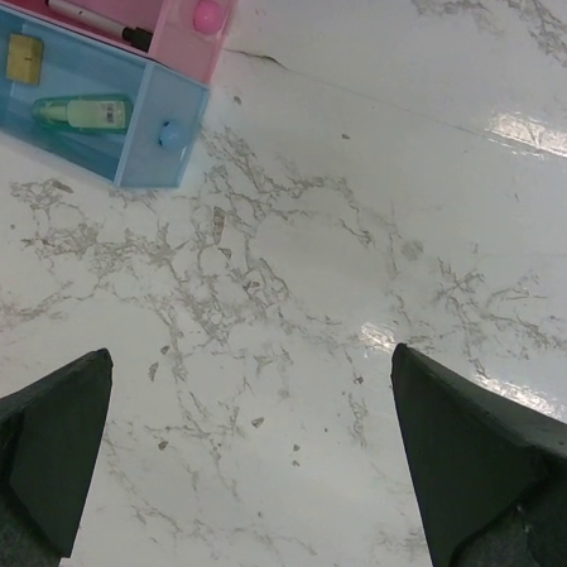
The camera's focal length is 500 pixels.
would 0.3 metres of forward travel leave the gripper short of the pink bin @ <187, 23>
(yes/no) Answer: no
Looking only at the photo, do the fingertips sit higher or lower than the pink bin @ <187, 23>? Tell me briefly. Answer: In the photo, the fingertips appear lower than the pink bin @ <187, 23>.
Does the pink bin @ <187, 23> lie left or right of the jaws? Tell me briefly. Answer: To line up with the pink bin @ <187, 23>, the gripper must shift left.
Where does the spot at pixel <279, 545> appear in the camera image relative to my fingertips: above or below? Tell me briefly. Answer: In the camera image, the spot at pixel <279, 545> is below the fingertips.
